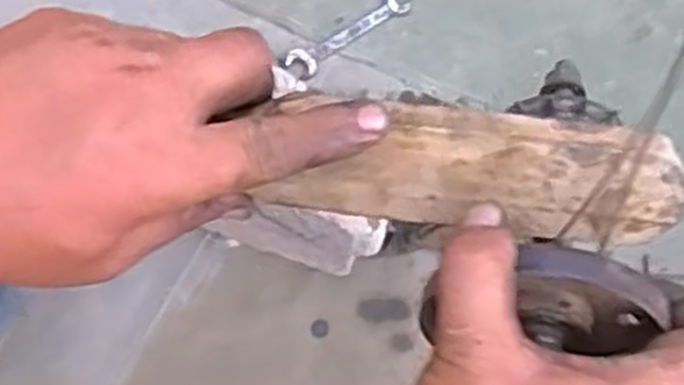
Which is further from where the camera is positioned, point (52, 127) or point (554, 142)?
point (554, 142)

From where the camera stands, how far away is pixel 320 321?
2.796 feet

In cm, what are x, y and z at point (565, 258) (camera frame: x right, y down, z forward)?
(7.4, 2.2, 30.3)

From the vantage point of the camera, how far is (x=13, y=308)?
758 millimetres

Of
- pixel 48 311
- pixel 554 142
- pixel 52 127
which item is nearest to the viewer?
pixel 52 127

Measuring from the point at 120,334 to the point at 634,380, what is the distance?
626 mm

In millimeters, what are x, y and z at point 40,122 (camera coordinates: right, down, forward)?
(-93, -21, 281)

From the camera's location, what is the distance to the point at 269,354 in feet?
2.737

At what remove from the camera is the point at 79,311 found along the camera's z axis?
0.852m

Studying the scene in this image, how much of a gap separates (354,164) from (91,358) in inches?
22.42

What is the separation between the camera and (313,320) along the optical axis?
854mm

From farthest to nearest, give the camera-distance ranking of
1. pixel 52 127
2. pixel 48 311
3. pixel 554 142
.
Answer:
pixel 48 311 > pixel 554 142 > pixel 52 127

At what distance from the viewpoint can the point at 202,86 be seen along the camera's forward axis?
30.2 cm

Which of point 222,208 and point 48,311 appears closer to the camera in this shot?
point 222,208

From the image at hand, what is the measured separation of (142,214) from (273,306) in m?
0.571

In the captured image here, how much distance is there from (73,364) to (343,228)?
282 mm

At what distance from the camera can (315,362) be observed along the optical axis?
0.838 m

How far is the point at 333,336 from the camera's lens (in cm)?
84.9

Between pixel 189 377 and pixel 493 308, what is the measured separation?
57.2 cm

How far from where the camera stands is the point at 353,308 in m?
0.859

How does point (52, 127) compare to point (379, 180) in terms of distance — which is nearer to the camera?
point (52, 127)

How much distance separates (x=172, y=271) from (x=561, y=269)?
613 mm

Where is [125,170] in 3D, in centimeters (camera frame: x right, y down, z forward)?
(-6.7, -0.6, 28.0)
